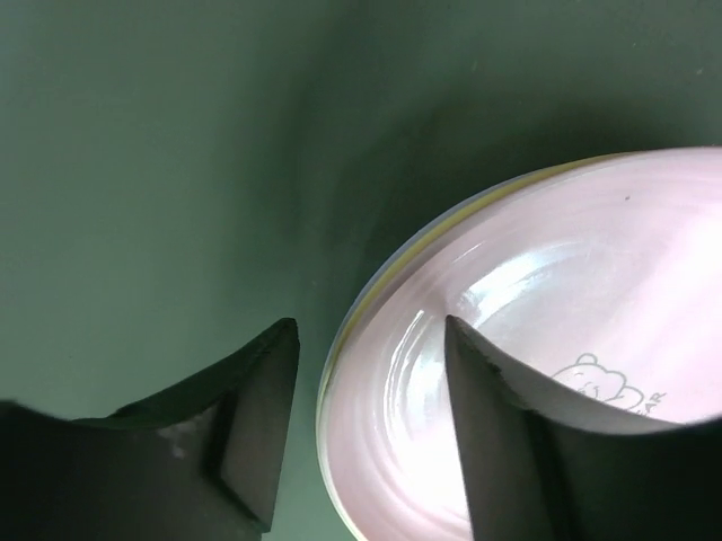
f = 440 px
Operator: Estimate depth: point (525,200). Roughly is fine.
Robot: That's 13 centimeters.
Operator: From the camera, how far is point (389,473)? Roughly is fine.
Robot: 18 centimeters or so.
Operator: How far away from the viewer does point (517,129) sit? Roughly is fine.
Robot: 16 centimeters or so.
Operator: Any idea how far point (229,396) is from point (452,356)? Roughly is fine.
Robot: Approximately 7 centimeters.
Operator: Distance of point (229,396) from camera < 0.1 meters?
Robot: yes
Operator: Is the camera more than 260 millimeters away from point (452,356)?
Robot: no
